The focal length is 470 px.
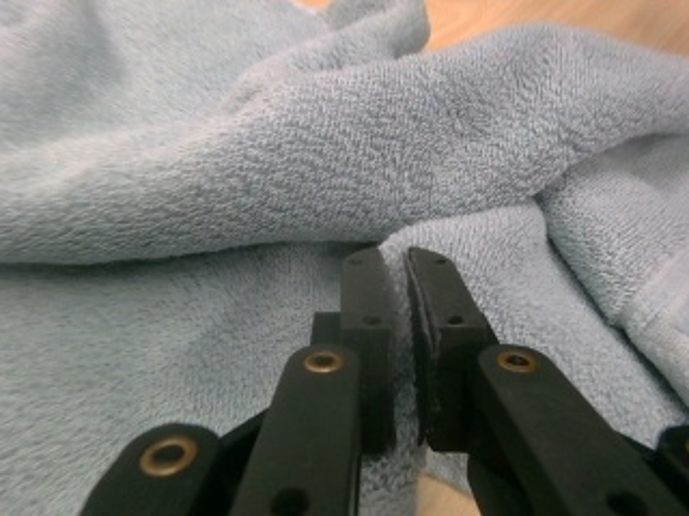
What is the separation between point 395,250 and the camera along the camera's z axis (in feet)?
0.410

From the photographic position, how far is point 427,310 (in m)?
0.085

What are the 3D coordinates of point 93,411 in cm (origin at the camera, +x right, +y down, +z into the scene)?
(-5.9, 3.6, 10.9)

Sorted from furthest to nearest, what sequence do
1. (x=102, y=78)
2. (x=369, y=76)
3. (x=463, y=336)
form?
(x=102, y=78), (x=369, y=76), (x=463, y=336)

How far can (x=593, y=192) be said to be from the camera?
16.4 centimetres

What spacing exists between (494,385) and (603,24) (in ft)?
0.972

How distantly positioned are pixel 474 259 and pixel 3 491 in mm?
118

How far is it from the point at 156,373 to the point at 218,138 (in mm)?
62

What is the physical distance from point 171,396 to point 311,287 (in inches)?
2.03

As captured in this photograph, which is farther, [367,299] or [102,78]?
[102,78]

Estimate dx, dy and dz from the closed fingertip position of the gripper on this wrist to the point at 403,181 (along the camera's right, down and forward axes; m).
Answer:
(0.006, -0.029, 0.023)

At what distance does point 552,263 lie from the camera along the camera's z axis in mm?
159

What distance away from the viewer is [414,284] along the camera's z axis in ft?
0.313

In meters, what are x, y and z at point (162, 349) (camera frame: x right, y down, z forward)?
(-0.049, 0.025, 0.126)

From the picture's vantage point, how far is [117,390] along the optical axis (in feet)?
0.376

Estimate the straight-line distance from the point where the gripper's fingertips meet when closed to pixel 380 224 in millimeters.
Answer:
32

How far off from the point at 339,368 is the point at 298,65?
129mm

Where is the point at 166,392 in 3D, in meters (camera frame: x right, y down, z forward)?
(-0.044, 0.033, 0.115)

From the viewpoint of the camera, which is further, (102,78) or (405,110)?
(102,78)

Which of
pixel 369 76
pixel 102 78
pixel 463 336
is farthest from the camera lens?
pixel 102 78

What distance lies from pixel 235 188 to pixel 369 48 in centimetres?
8.6

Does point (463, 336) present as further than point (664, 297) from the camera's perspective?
No

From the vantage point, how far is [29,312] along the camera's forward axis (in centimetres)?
13.1

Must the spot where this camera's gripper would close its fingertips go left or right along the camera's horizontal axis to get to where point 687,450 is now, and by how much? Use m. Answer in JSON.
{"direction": "right", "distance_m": 0.032}

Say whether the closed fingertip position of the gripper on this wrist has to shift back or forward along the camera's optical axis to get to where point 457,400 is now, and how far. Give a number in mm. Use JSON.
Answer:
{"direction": "back", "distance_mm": 33}

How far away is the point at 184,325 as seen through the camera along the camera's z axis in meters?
0.133

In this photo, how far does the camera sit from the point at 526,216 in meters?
0.153
